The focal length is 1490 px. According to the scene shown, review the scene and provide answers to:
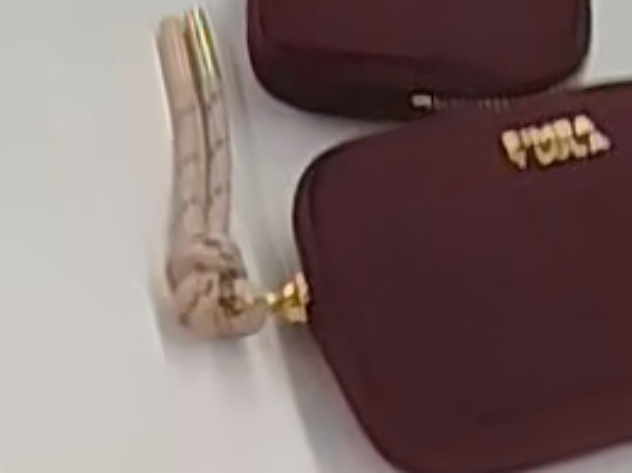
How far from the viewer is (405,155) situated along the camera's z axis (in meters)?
0.321

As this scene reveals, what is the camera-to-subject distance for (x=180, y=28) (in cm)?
36.2

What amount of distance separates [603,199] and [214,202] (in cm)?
8.6

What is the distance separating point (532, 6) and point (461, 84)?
0.026m

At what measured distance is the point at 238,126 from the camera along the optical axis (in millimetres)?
350

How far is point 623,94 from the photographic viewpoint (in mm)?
330

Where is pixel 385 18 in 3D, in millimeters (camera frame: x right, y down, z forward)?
(16, -50, 340)

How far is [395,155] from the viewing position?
32.1 cm

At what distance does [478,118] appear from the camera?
320mm

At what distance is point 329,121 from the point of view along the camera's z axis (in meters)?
0.344

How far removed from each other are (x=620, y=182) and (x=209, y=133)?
0.097 metres

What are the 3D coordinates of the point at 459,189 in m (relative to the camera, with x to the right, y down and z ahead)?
(0.030, -0.010, 0.311)

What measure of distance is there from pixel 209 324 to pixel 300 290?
21 millimetres

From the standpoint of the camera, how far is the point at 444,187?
313 millimetres

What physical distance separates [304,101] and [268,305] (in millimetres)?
63

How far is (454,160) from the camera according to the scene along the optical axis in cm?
31.5

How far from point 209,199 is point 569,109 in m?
0.082

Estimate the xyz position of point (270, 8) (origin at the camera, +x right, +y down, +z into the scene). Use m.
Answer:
(-0.010, -0.053, 0.346)
